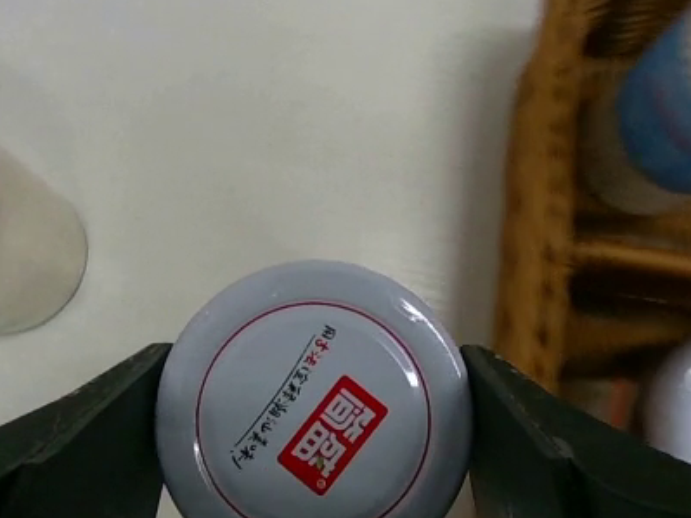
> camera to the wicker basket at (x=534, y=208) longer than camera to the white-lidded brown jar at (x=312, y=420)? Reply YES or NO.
YES
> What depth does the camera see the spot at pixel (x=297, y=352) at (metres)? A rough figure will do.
approx. 0.12 m
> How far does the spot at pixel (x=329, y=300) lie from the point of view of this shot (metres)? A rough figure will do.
approx. 0.12 m
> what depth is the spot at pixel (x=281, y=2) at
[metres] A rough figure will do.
approx. 0.31 m
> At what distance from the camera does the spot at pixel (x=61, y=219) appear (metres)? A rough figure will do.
approx. 0.25 m
